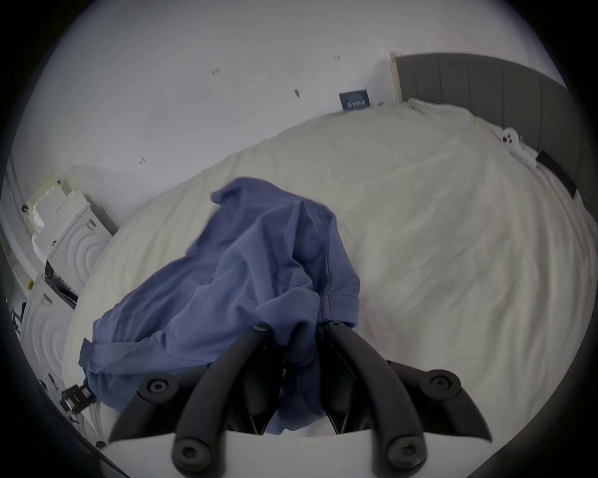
Question: Which of the surface at (x=442, y=323) and the surface at (x=248, y=194) is at the front, depth-wise? Answer in a sentence.
Answer: The surface at (x=442, y=323) is closer.

Question: Quick one: depth of the surface at (x=367, y=160)? No need to be exact. Answer in a sentence.
Answer: It's about 295 mm away.

Question: Which is more close to camera, the surface at (x=423, y=193) or the surface at (x=143, y=238)? Answer in a sentence.
Answer: The nearer one is the surface at (x=423, y=193).

Question: Say the depth of the surface at (x=207, y=274). No need to be exact. Answer in a sentence.
Answer: It's roughly 209 mm from the lens.

